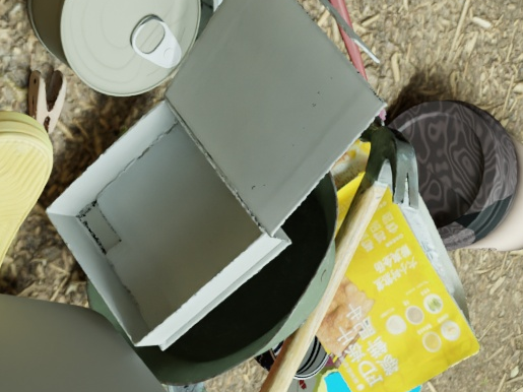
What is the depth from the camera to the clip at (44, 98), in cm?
82.1
